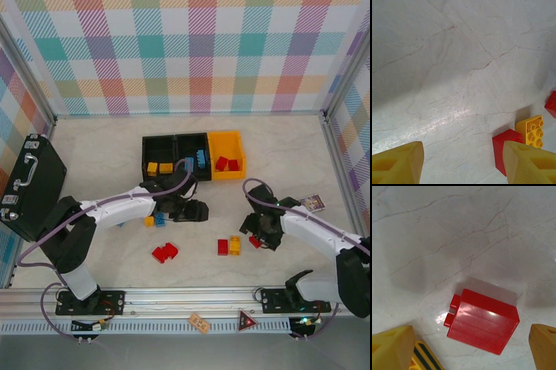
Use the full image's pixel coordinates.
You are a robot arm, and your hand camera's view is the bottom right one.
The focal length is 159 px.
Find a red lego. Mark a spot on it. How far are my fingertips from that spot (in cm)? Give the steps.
Where the fingertips would meet: pixel (471, 333), depth ≈ 9.3 cm
Red lego: pixel (482, 325), depth ≈ 9.8 cm
Forward = object depth - fingertip depth = 9.8 - 9.3 = 0.5 cm
Right of the fingertips ≈ 0.7 cm
Down from the fingertips ≈ -0.3 cm
Distance = √(forward² + right² + down²) = √(0.5² + 0.7² + (-0.3)²) = 0.9 cm
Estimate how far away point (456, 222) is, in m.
0.092
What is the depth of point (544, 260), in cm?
9.4
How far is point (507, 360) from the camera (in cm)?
12.6
